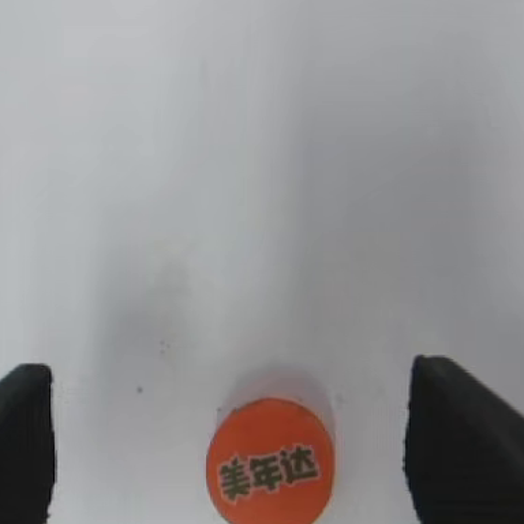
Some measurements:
Needed: the hand-frame displacement taking the fingertips to the small orange disc.
Answer: The fingertips need to go 1 cm to the right, 2 cm down and 2 cm forward.
